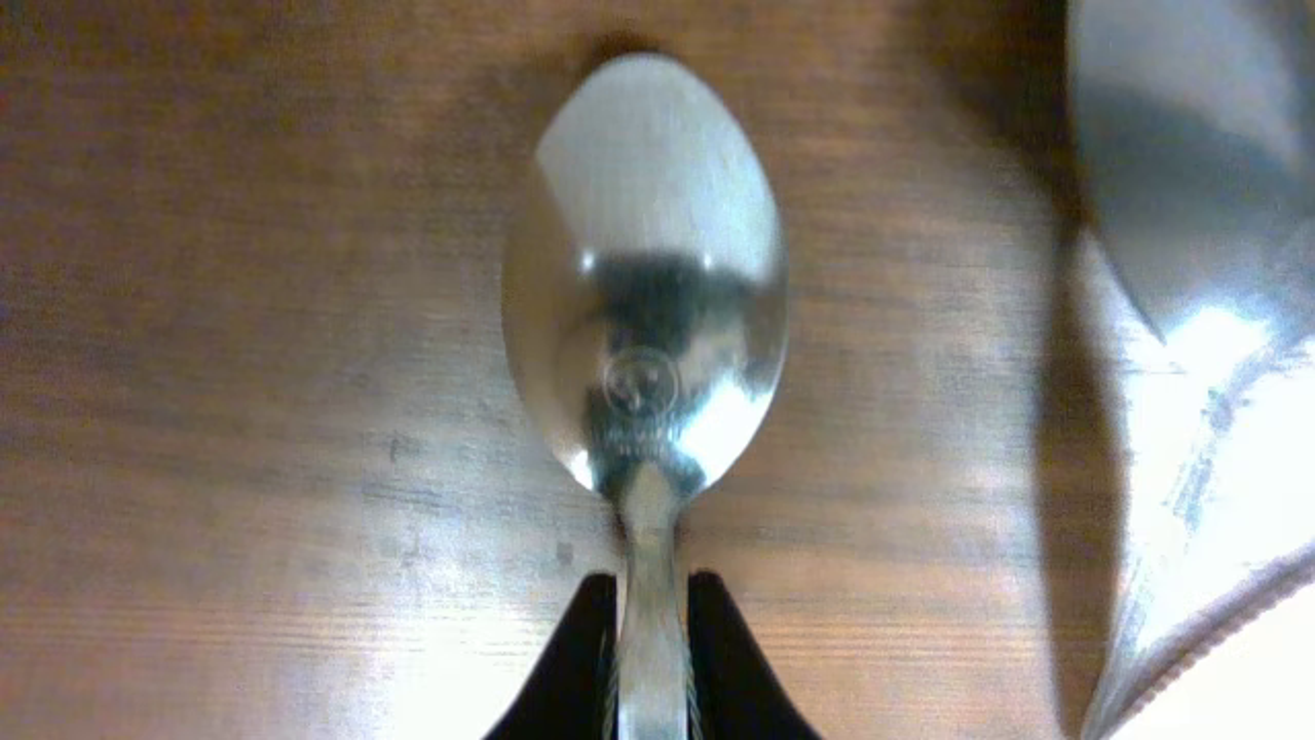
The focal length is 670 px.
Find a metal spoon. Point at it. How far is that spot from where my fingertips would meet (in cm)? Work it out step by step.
Where the fingertips would meet: at (652, 607), depth ≈ 9.5 cm
Metal spoon: at (646, 249), depth ≈ 6.9 cm
Ahead = object depth - fingertip depth = 6.9 - 9.5 = -2.6 cm
Right of the fingertips ≈ 0.0 cm
Down from the fingertips ≈ -4.6 cm
Total distance = √(ahead² + right² + down²) = √((-2.6)² + 0.0² + (-4.6)²) = 5.3 cm
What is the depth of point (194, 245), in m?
0.080
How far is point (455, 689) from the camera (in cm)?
12.3
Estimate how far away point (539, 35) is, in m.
0.066
